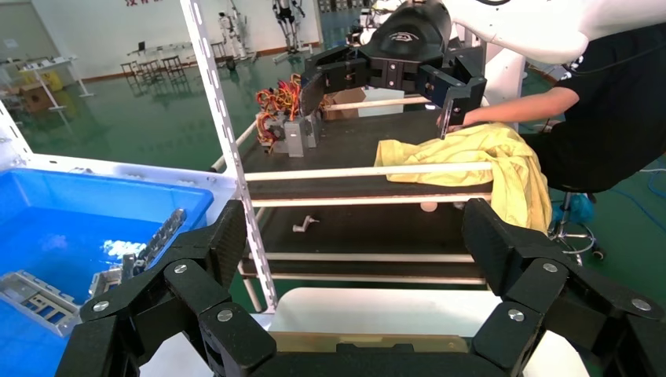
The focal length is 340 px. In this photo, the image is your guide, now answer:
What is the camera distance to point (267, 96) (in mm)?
1526

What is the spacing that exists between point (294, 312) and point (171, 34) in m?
6.23

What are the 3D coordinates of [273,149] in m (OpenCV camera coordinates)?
(-0.252, -0.181, 1.437)

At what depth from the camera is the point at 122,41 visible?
18.317 feet

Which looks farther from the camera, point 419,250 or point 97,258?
point 419,250

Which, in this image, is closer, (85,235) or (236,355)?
(236,355)

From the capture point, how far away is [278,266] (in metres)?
1.28

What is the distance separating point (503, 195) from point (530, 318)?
3.376 feet

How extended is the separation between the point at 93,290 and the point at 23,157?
436mm

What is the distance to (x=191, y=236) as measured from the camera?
12.4cm

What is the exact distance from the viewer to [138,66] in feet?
18.74

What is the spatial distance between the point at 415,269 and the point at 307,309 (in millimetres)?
651

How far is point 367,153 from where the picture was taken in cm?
137.5

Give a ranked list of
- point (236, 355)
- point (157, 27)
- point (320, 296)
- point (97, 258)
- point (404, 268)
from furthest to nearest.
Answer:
point (157, 27) > point (404, 268) > point (320, 296) > point (97, 258) > point (236, 355)

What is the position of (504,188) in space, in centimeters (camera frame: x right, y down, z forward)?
(50.3, -1.1, 100.3)

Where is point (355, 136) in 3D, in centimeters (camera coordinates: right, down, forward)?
(9.5, -24.9, 151.0)

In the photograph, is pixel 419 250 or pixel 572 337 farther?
pixel 419 250

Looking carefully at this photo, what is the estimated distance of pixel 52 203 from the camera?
57.8cm

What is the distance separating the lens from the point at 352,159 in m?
1.34

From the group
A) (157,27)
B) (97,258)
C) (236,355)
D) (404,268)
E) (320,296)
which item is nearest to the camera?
(236,355)

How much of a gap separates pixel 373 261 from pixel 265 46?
216.00 inches

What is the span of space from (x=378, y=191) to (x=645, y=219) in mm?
2006

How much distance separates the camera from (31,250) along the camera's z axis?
0.50 m
